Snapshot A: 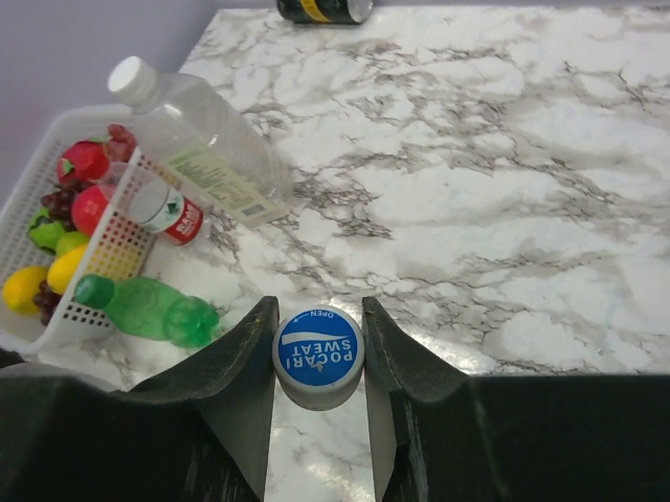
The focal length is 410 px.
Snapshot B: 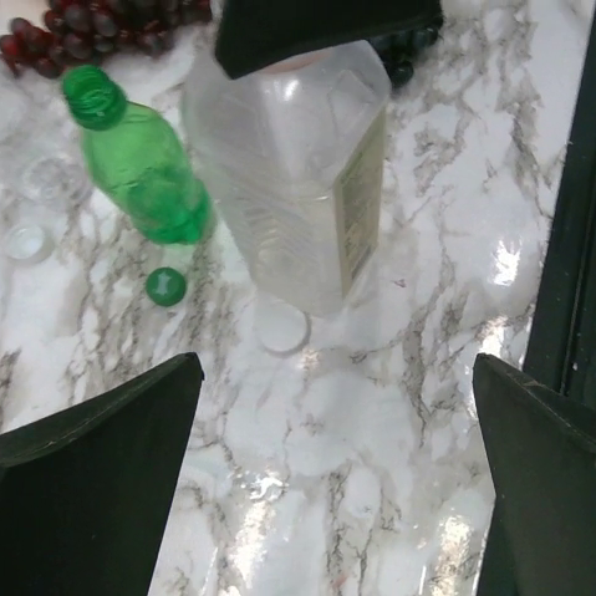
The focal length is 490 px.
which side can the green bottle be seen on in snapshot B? left
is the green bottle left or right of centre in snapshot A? left
